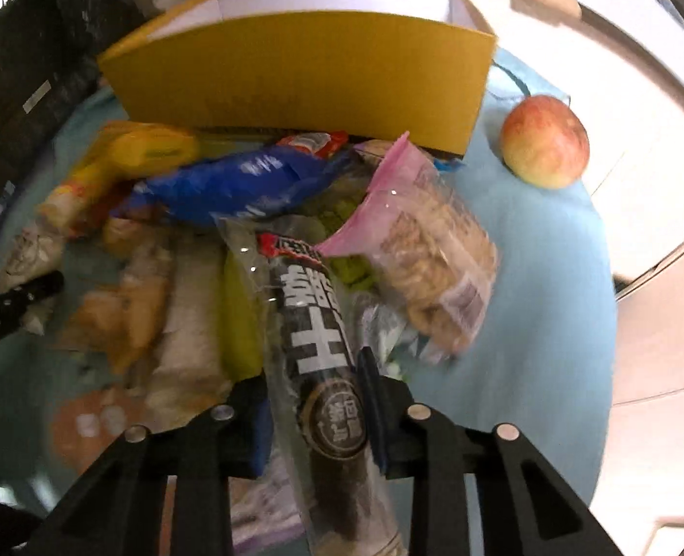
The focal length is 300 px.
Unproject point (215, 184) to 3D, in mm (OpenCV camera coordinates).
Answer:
(-64, -49, 139)

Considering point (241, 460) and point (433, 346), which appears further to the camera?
point (433, 346)

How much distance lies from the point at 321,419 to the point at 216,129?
0.818ft

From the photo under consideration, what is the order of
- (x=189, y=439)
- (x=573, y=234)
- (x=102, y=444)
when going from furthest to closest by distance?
(x=573, y=234) → (x=102, y=444) → (x=189, y=439)

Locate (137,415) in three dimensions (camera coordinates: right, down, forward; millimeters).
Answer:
(-133, 91, 147)

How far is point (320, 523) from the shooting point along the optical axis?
74 millimetres

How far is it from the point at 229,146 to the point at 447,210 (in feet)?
0.61

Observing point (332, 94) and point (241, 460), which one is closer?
point (241, 460)

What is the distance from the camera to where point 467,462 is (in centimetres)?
6.5

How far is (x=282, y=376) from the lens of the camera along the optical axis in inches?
3.76

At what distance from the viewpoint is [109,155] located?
0.465 feet

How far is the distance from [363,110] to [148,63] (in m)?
0.18

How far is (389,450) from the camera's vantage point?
67 millimetres

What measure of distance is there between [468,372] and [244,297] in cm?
13.3

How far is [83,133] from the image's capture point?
273 millimetres

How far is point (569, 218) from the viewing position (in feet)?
0.64

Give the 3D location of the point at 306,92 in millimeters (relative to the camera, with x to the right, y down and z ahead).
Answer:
(-23, -131, 182)

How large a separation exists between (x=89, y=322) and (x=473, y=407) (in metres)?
0.24

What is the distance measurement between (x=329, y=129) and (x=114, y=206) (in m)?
0.17

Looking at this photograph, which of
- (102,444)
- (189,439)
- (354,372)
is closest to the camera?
(189,439)

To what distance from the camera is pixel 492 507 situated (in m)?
0.05

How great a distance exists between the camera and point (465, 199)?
0.668 feet

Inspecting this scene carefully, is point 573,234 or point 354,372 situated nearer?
point 354,372
